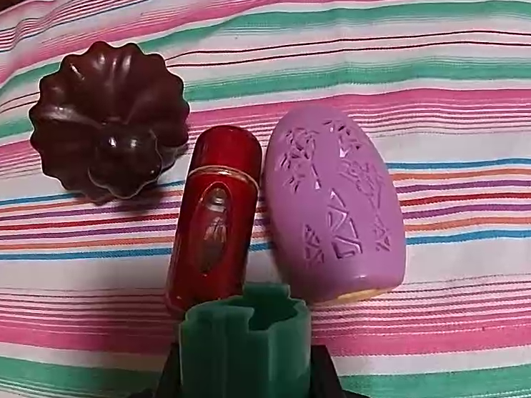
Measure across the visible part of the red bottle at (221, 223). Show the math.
True size ≈ 2.5 cm
Opposite edges: (178, 216), (252, 228)
Size in pixels = √((252 − 178)² + (228 − 216)²) = 75 px
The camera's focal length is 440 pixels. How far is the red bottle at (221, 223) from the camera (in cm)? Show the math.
Depth = focal length × true size ÷ size in pixels = 440 × 2.5 ÷ 75 = 14.7 cm
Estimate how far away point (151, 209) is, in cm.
17.5
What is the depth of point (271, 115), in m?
0.181
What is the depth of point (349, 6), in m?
0.199
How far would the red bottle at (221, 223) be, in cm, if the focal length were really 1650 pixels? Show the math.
Depth = focal length × true size ÷ size in pixels = 1650 × 2.5 ÷ 75 = 55.0 cm
